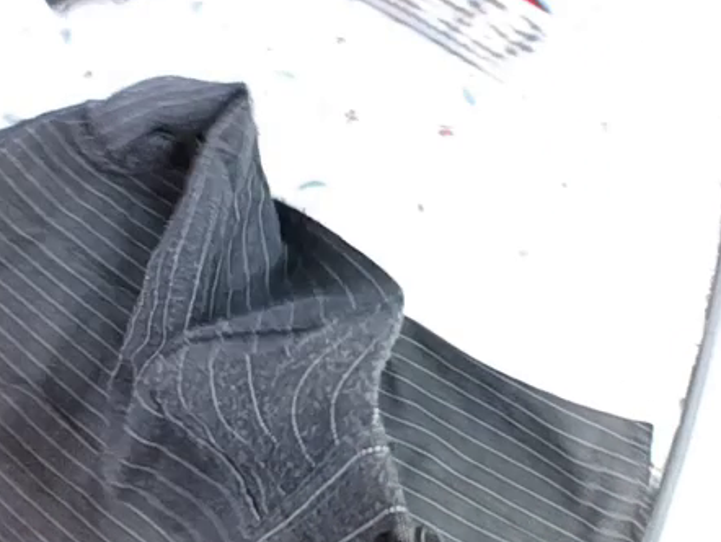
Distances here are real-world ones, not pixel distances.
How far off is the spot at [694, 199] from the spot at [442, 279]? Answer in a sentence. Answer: The distance from the spot at [442, 279] to the spot at [694, 199] is 273 mm.
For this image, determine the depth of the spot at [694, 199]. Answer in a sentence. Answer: The distance from the camera to the spot at [694, 199] is 443 mm.
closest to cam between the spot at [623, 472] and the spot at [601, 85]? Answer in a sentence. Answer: Of the two, the spot at [623, 472] and the spot at [601, 85], the one nearest the camera is the spot at [623, 472].
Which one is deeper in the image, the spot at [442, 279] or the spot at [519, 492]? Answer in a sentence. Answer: When the spot at [519, 492] and the spot at [442, 279] are compared by camera distance, the farther is the spot at [442, 279].
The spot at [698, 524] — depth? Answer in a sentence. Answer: The range from the camera to the spot at [698, 524] is 306 mm.
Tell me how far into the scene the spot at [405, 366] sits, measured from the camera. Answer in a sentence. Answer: The z-distance from the camera to the spot at [405, 366] is 319 mm.
